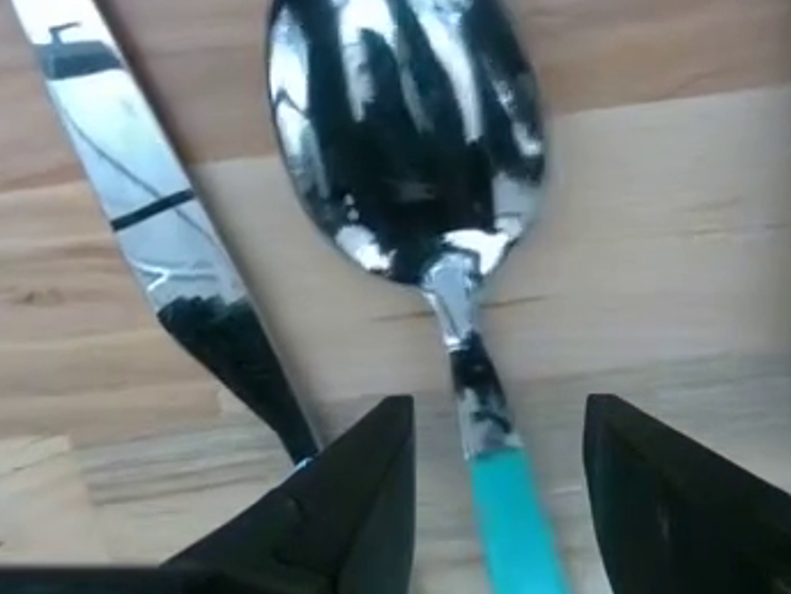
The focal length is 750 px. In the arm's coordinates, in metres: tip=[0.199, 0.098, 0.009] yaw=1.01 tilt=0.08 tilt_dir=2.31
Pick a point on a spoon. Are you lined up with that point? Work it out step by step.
Spoon: pixel (401, 84)
Spot straight below the gripper: (498, 382)
Gap right in the image ≈ -0.016 m
Gap up in the image ≈ 0.049 m
Image right, in the arm's axes = (cos(yaw), sin(yaw)) = (cos(1.01), sin(1.01)) = (0.532, 0.847)
Image up, in the arm's axes = (-sin(yaw), cos(yaw)) = (-0.847, 0.532)
Move = gap right × image right + gap up × image up = -0.016 × (0.532, 0.847) + 0.049 × (-0.847, 0.532) = (-0.050, 0.013) m
Goal = tip + move = (0.199, 0.098) + (-0.050, 0.013) = (0.149, 0.111) m
Length of the move = √((-0.050)² + 0.013²) = 0.052 m
Lined up (within 0.02 m)? 0.052 ≥ 0.02, so no
